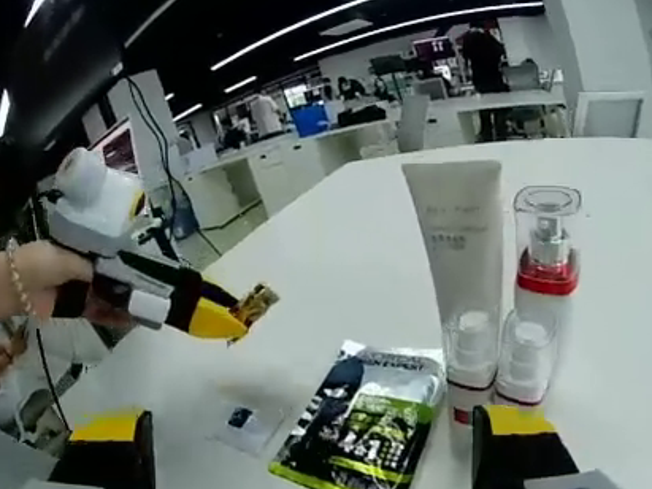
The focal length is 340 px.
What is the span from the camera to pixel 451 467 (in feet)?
0.621

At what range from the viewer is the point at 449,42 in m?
4.197

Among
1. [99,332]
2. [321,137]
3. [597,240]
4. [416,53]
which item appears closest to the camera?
[597,240]

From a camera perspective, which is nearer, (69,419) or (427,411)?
(427,411)

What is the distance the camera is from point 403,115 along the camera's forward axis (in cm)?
216.8

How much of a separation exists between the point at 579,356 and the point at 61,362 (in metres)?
1.908

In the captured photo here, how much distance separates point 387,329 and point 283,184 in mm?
2776

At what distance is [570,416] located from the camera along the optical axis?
0.595 feet

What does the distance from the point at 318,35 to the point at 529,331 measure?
6.387 meters

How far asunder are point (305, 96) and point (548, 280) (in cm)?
610.6

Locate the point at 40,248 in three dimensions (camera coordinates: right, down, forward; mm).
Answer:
(-225, -1, 195)

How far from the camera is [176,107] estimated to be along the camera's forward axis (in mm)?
5076

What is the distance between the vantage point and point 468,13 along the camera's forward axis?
4694 mm

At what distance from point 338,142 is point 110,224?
2.873 m

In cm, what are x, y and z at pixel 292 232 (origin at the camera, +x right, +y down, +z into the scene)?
(-7.3, -2.6, 73.9)

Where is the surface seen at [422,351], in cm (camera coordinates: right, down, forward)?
(9.6, 10.3, 30.7)

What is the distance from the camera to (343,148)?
2986 mm

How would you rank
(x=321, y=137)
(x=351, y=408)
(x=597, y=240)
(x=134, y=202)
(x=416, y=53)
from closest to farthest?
(x=134, y=202) < (x=351, y=408) < (x=597, y=240) < (x=321, y=137) < (x=416, y=53)

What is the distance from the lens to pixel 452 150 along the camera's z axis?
3.299 feet

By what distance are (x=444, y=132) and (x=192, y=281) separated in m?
2.258

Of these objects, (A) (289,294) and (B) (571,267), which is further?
(A) (289,294)

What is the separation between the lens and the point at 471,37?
3353 mm

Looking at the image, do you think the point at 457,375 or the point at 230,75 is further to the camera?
the point at 230,75
